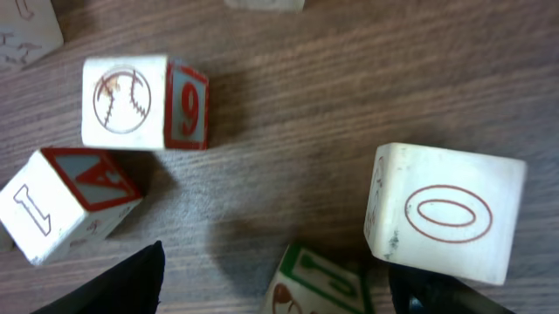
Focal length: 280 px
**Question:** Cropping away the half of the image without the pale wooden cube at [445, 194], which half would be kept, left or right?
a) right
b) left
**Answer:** a) right

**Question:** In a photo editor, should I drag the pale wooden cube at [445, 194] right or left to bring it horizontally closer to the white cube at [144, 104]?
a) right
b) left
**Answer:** b) left

